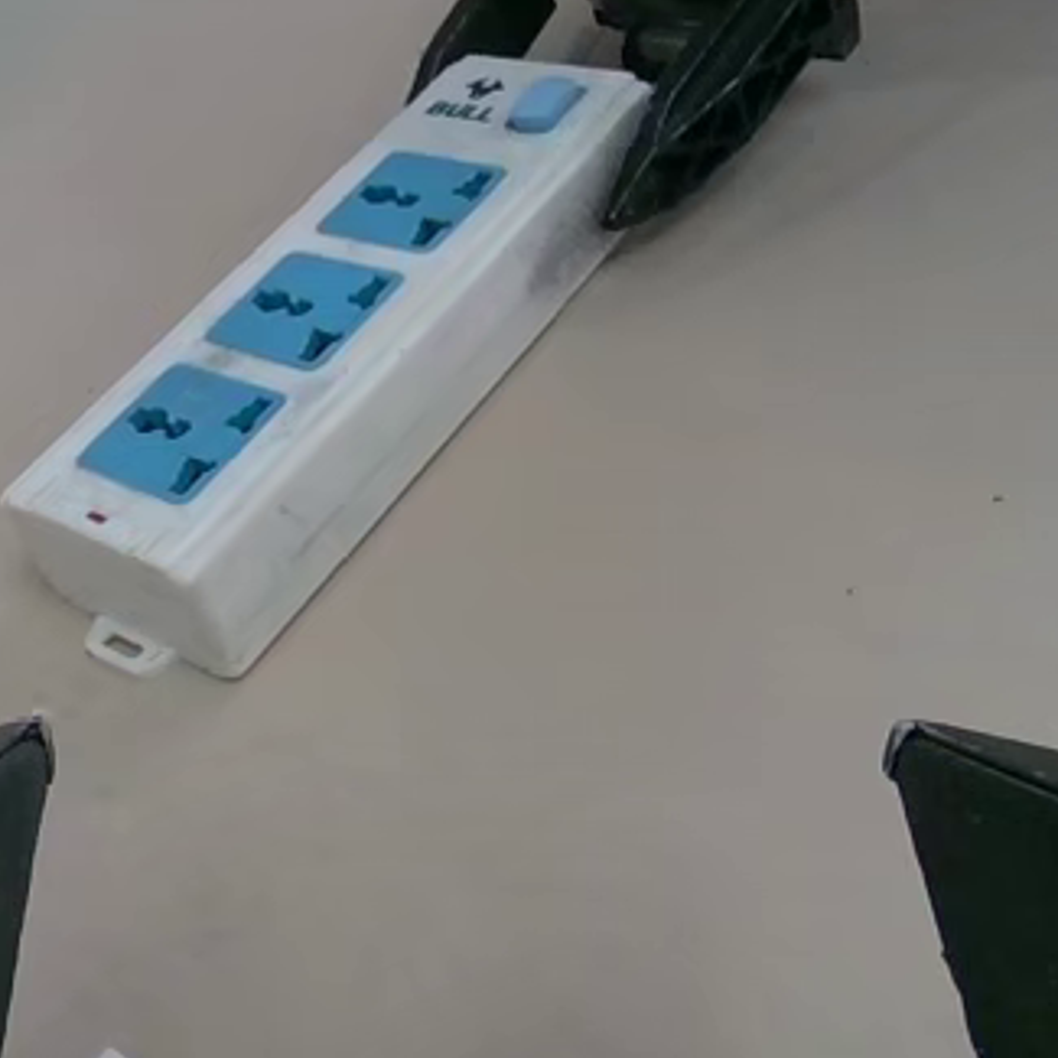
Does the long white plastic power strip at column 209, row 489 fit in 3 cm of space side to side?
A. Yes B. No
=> B. No
